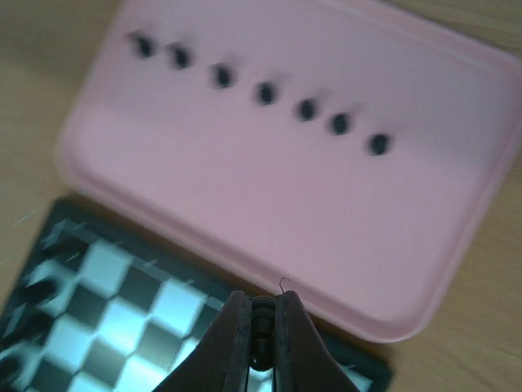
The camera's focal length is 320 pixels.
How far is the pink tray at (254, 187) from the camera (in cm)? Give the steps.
Physical span: about 31.9 cm
Opposite edges: (107, 38), (481, 218)
Span in the image = sqrt((481 - 107)^2 + (218 - 38)^2) = 415 px
Depth = focal length * physical span / span in the image = 320 * 31.9 / 415 = 24.6 cm
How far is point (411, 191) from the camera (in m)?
0.233
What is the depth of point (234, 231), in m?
0.246
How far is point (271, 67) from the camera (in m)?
0.246
